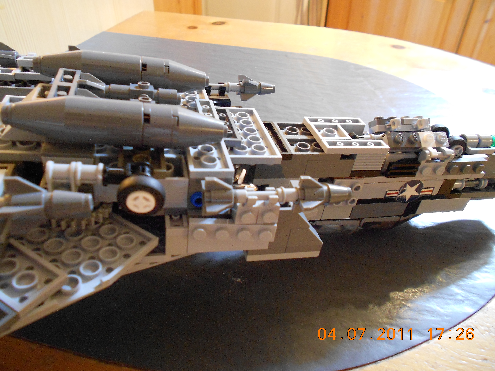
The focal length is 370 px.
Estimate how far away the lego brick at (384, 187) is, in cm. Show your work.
Endpoints: (360, 191), (440, 186)
Real size ~ 4.2 cm
Size in pixels = sqrt((440 - 360)**2 + (191 - 186)**2) = 80 px
Distance = focal length * real size / size in pixels = 370 * 4.2 / 80 = 19.4 cm
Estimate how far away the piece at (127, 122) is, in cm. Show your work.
Endpoints: (1, 116), (225, 129)
Real size ~ 8.0 cm
Size in pixels = sqrt((225 - 1)**2 + (129 - 116)**2) = 224 px
Distance = focal length * real size / size in pixels = 370 * 8.0 / 224 = 13.2 cm
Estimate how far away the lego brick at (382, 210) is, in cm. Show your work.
Endpoints: (351, 211), (405, 208)
Real size ~ 2.9 cm
Size in pixels = sqrt((405 - 351)**2 + (211 - 208)**2) = 54 px
Distance = focal length * real size / size in pixels = 370 * 2.9 / 54 = 19.9 cm
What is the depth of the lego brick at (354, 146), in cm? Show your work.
Endpoints: (320, 146), (389, 146)
Real size ~ 3.2 cm
Size in pixels = 389 - 320 = 69 px
Distance = focal length * real size / size in pixels = 370 * 3.2 / 69 = 17.2 cm
